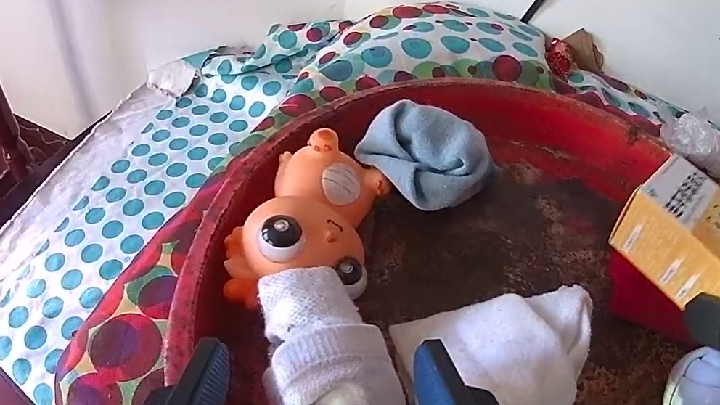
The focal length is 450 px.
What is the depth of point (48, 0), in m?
0.75
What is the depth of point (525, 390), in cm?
12.6
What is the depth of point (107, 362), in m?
0.17
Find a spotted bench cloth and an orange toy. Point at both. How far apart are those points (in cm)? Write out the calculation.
Spotted bench cloth: pixel (110, 363), depth ≈ 17.2 cm
Orange toy: pixel (284, 233), depth ≈ 16.0 cm
Difference in the image plane ≈ 9.6 cm
Depth difference = 17.2 − 16.0 = 1.2 cm
Total distance = √(difference in the image plane² + depth difference²) = √(9.6² + 1.2²) = 9.7 cm
